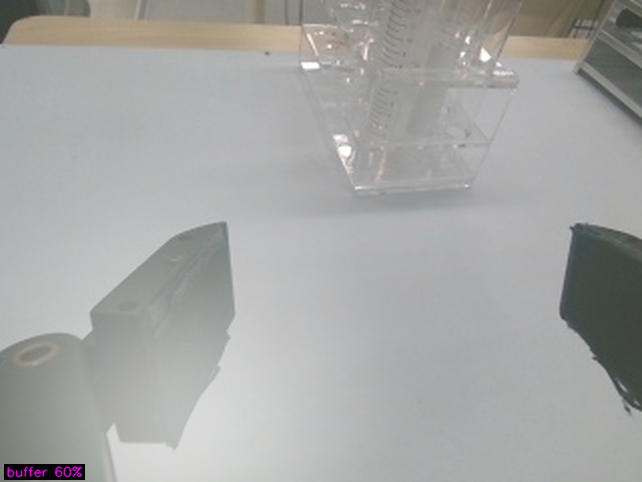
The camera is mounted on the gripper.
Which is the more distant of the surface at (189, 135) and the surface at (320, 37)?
That's the surface at (320, 37).
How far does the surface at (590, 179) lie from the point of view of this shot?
The surface at (590, 179) sits about 0.287 metres away.
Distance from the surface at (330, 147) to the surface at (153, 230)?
Just about 0.119 metres.
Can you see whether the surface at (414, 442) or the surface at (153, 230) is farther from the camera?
The surface at (153, 230) is more distant.
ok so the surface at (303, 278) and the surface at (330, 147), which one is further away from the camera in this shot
The surface at (330, 147) sits farther back.
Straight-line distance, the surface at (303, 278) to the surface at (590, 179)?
Approximately 0.219 metres.
